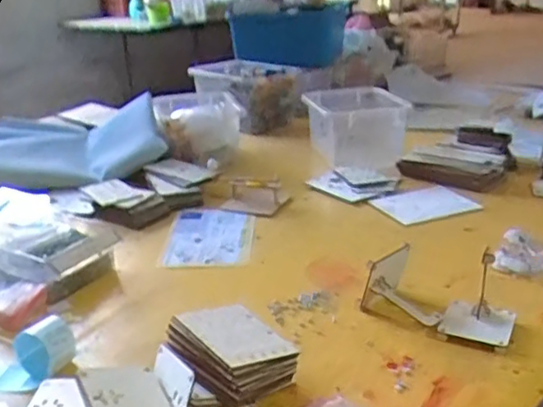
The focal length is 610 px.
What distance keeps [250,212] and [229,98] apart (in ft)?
1.394

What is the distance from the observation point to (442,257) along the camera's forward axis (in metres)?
0.849

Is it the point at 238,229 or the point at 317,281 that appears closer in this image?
the point at 317,281

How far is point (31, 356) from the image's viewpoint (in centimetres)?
63.6

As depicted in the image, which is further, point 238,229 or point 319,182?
point 319,182

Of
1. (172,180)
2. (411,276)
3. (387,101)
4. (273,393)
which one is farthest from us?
(387,101)

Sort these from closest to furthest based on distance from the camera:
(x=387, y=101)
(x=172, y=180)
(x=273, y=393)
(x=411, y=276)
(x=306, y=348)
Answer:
1. (x=273, y=393)
2. (x=306, y=348)
3. (x=411, y=276)
4. (x=172, y=180)
5. (x=387, y=101)

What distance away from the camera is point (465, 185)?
1099 millimetres

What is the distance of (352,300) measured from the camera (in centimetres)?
76.8

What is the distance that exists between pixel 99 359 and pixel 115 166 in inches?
24.09

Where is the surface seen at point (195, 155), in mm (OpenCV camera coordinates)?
(-167, -105, 1332)

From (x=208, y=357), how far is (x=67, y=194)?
65.6 centimetres

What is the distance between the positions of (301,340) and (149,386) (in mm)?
200

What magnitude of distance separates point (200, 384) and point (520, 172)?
0.812 m

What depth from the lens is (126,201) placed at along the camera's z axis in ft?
3.390

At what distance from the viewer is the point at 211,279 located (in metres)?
0.853

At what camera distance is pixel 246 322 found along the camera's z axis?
63.3 cm

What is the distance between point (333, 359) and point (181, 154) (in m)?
0.760

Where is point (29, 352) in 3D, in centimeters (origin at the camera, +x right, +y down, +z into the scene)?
(-25.4, 15.7, 63.5)

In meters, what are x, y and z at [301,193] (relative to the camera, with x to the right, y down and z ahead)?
(0.056, -0.020, 1.164)

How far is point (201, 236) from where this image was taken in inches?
38.55

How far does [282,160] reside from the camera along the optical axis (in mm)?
1343

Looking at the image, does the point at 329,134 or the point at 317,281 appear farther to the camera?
the point at 329,134
